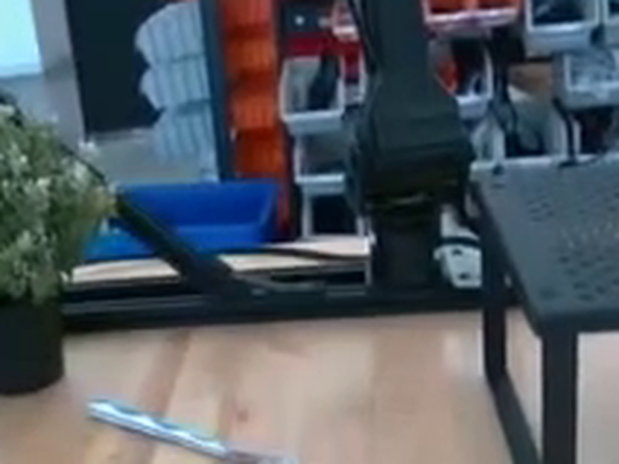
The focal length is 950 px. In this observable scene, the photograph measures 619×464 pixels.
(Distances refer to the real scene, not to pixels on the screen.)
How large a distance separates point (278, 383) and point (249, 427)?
0.205 feet

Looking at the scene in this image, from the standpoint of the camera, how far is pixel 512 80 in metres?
2.387

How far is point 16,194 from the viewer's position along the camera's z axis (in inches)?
23.75

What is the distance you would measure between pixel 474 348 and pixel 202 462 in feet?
0.747

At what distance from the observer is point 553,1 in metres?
2.271

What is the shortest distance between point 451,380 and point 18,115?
349 mm

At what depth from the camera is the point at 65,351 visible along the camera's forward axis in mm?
748

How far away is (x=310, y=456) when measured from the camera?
0.581m

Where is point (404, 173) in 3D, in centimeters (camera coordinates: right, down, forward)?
(6.6, -4.1, 73.8)

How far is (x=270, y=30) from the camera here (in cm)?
268.8

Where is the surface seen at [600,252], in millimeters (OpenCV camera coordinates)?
(139, 12, 497)

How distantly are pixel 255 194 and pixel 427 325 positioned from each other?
6.080 feet

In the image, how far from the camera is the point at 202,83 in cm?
277.5

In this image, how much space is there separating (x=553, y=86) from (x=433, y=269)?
1.664 metres

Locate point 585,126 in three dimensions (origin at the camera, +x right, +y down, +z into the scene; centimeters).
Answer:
(61.6, -23.1, 236.7)

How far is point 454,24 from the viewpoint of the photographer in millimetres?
2309

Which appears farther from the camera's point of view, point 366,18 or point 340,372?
point 366,18

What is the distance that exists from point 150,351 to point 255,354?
8.5cm

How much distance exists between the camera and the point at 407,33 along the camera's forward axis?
0.737m

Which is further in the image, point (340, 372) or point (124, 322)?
point (124, 322)
